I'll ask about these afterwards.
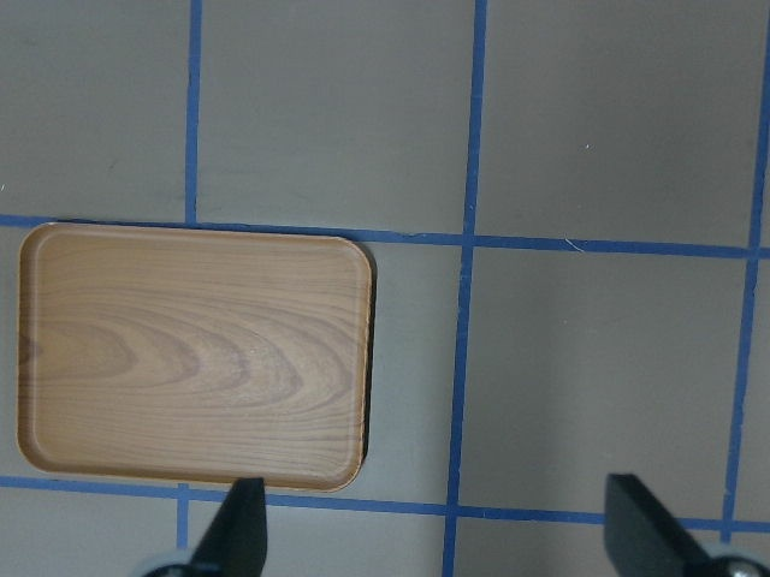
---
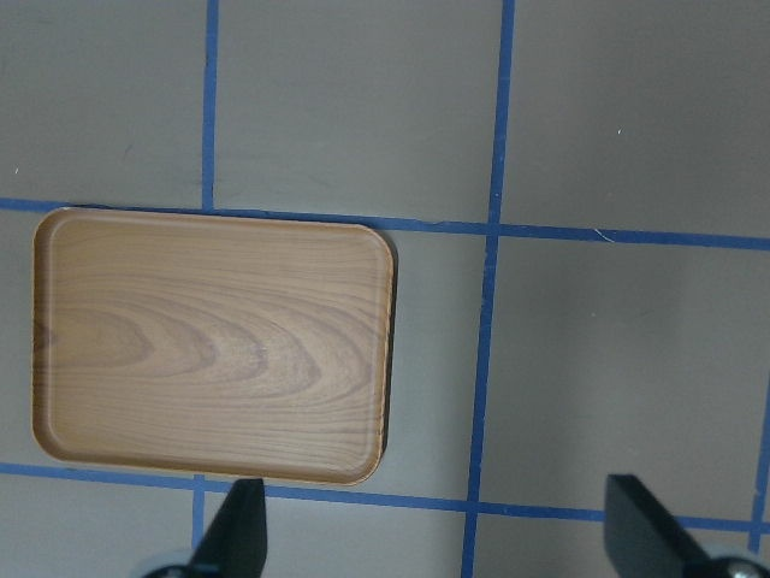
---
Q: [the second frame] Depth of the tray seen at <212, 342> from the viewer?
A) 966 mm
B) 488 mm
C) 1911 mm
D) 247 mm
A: B
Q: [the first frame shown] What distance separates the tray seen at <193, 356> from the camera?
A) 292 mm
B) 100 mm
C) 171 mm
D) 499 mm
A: D
